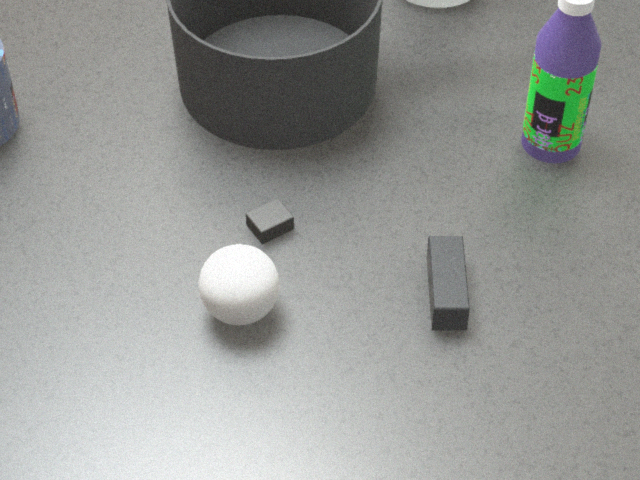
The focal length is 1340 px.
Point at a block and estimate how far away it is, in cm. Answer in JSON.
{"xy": [270, 221], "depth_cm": 117.5}
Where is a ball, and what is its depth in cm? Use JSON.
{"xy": [239, 284], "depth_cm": 107.5}
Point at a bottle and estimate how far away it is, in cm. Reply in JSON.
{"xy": [561, 83], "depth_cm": 117.0}
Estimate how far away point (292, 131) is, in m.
1.240
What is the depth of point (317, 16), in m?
1.370
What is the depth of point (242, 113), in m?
1.226
